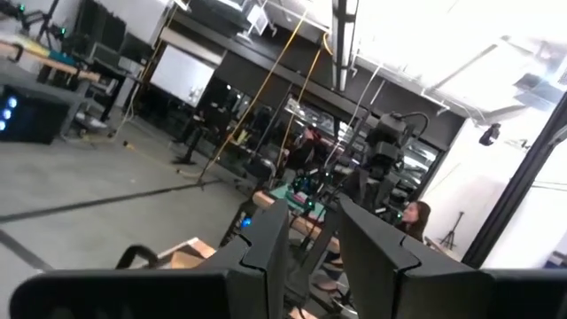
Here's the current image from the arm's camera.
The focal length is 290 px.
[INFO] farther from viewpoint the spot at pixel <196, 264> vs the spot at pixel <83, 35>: The spot at pixel <83, 35>.
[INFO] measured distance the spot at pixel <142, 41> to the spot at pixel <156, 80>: 1.71 meters.
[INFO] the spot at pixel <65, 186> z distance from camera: 2.50 meters.
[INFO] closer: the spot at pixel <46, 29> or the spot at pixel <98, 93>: The spot at pixel <46, 29>.
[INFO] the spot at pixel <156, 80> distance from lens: 5.40 meters.
